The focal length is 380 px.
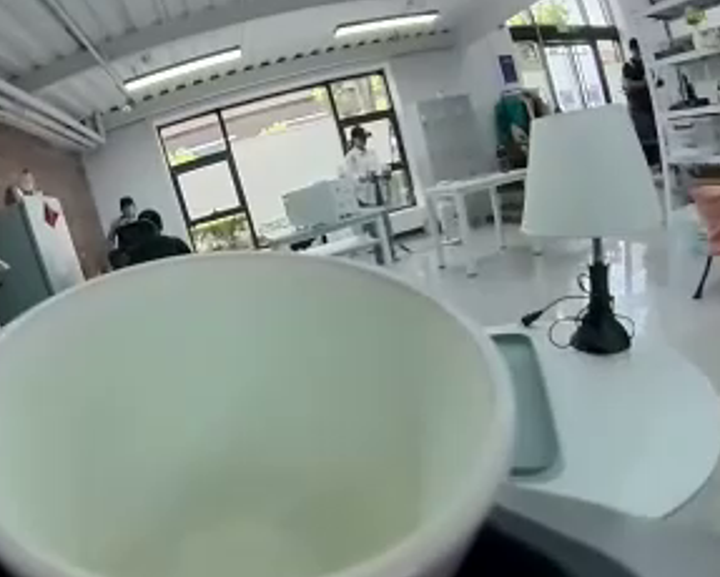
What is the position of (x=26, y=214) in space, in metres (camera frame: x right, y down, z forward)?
(-1.923, -0.465, 1.646)

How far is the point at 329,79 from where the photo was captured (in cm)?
489.2

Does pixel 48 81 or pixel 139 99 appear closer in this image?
pixel 48 81

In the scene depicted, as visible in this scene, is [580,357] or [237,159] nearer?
[580,357]

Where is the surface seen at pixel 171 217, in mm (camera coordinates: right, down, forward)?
(-2399, -962, 4472)

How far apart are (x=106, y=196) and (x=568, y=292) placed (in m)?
5.05

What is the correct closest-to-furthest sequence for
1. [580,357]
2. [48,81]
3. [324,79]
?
[580,357]
[48,81]
[324,79]

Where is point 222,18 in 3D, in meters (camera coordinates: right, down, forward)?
(-1.075, -2.438, 2.825)

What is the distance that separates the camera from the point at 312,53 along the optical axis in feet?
15.52

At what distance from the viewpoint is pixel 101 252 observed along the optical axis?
13.064ft

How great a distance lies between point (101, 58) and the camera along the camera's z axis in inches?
99.09

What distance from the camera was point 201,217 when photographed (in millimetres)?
4644

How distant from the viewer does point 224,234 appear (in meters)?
4.80

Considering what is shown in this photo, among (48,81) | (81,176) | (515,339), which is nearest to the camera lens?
(515,339)

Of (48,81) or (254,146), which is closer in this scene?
(48,81)

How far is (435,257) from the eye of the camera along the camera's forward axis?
13.585 feet

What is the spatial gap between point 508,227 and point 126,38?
4.61 metres

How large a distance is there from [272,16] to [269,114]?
181.9cm

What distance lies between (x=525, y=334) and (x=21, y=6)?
3317mm

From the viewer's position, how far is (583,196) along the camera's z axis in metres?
0.53

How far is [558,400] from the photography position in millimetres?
519

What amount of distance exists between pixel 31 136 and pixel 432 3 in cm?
483.5

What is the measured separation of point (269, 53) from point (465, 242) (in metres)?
3.41
